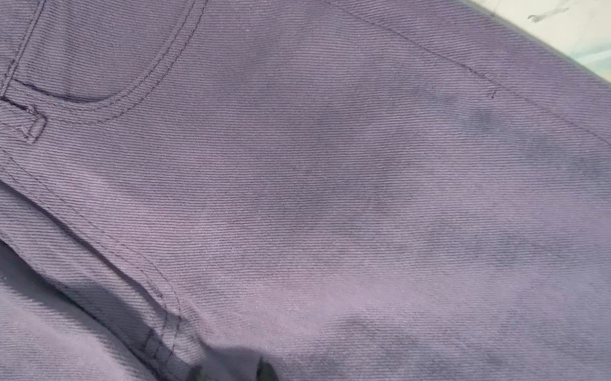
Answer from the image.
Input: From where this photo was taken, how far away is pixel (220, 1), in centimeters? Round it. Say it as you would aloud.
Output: Eighteen centimetres.
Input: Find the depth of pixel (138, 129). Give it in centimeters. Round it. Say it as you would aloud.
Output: Seventeen centimetres.
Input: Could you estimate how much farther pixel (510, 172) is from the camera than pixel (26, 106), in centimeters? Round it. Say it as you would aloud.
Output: Five centimetres.
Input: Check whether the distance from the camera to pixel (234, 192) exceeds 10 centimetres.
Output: Yes.
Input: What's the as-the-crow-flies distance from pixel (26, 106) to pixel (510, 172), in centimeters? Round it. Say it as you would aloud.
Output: Twenty-six centimetres.
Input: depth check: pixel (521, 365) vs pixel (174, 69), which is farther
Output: Pixel (521, 365).
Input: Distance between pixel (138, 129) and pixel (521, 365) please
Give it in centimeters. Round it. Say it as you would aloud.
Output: Twenty-three centimetres.
